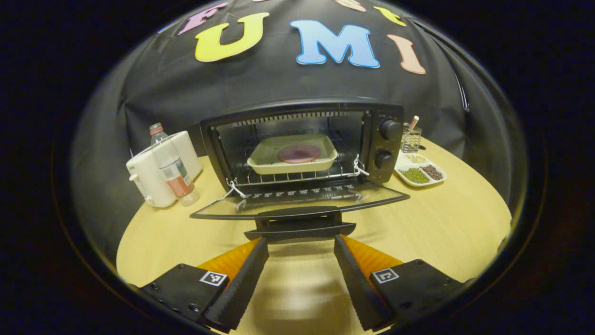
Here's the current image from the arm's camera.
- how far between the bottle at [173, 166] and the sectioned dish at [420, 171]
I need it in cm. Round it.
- 61cm.
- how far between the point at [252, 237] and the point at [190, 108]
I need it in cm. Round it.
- 63cm.
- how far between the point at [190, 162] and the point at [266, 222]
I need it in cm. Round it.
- 40cm.
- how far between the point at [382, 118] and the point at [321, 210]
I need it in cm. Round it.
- 19cm.
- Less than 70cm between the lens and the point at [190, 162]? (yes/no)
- Yes.
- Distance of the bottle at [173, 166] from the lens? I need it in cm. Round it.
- 26cm.
